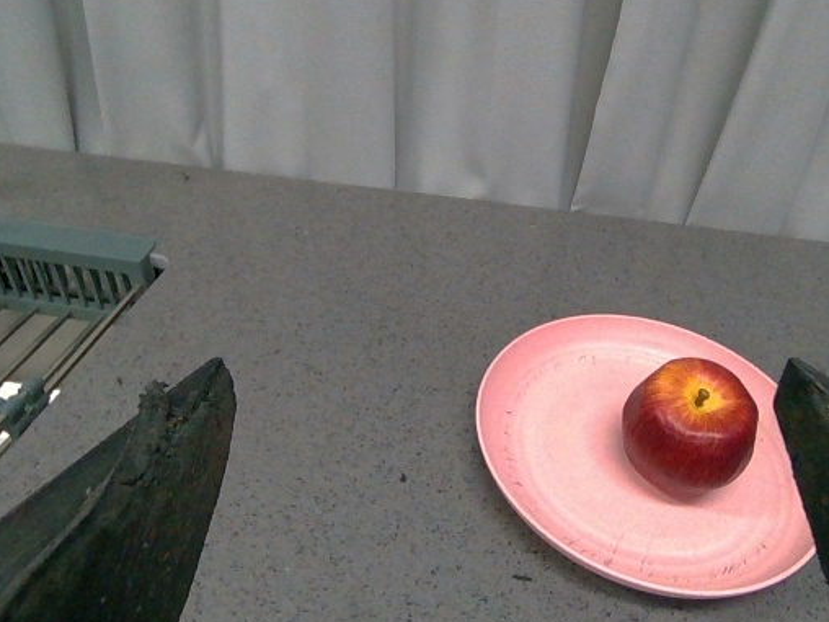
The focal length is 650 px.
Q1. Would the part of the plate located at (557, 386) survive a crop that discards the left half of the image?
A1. yes

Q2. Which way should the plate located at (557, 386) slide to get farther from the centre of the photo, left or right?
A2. right

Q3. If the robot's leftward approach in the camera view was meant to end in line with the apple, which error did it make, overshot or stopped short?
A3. overshot

